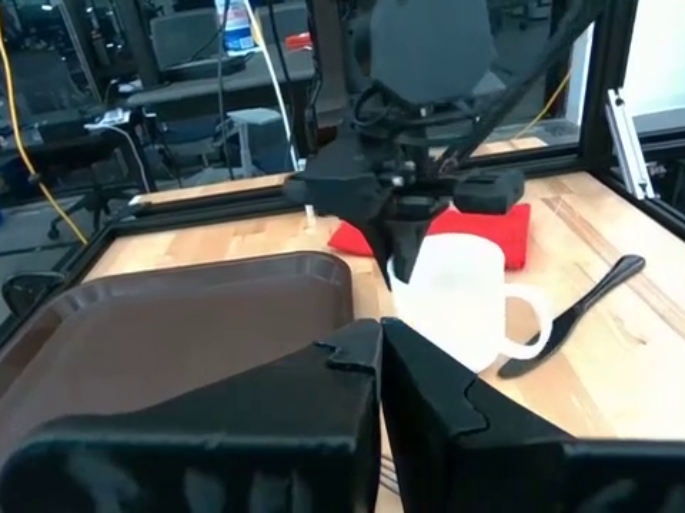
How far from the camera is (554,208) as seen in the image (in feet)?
1.98

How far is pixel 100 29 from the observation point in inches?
118.40

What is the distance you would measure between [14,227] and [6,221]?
219mm

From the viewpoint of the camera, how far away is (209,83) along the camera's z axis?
0.97 metres

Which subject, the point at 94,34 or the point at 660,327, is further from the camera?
the point at 94,34

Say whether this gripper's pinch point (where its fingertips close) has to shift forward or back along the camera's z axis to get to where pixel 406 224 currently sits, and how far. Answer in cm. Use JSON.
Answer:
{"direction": "forward", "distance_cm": 22.6}

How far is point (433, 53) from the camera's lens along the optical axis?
242 millimetres

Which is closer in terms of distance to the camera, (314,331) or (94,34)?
(314,331)

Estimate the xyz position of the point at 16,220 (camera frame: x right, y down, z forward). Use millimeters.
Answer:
(-2381, -266, 3243)

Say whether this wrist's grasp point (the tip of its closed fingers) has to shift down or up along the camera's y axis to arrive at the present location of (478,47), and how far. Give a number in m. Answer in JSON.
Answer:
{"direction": "up", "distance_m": 0.128}

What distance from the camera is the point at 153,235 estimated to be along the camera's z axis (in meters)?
0.69

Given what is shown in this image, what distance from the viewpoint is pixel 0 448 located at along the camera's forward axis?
362 mm

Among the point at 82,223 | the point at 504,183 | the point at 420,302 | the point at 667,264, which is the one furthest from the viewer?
the point at 82,223

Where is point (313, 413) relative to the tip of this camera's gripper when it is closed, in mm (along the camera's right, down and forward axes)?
(-9, -1, -53)

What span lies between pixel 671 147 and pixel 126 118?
181.6 centimetres

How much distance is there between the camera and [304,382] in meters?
0.07

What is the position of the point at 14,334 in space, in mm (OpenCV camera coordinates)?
(-346, 82, 468)

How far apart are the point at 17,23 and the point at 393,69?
3.71 meters

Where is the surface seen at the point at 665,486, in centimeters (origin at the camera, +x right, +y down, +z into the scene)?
(2.6, 1.8, 3.7)

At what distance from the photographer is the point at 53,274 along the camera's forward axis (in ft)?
1.84

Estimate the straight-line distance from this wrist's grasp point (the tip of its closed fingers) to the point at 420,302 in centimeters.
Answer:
25.2

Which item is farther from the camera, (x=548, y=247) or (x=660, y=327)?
(x=548, y=247)

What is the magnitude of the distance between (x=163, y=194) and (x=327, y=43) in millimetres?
435

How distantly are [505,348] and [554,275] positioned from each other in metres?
0.15

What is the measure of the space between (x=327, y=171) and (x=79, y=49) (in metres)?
3.38

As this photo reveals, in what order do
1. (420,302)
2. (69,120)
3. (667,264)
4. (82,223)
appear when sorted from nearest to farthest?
(420,302) → (667,264) → (69,120) → (82,223)

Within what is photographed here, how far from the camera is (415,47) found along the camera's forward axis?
0.24 m
